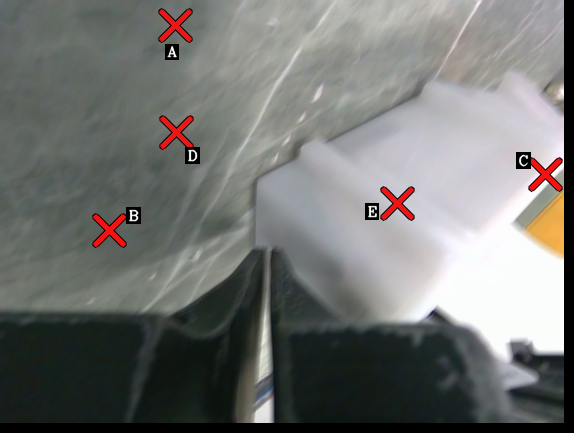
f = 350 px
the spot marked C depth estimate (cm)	14.1
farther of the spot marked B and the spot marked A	spot marked B
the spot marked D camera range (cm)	10.0
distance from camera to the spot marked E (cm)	11.6
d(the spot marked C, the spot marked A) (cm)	14.9
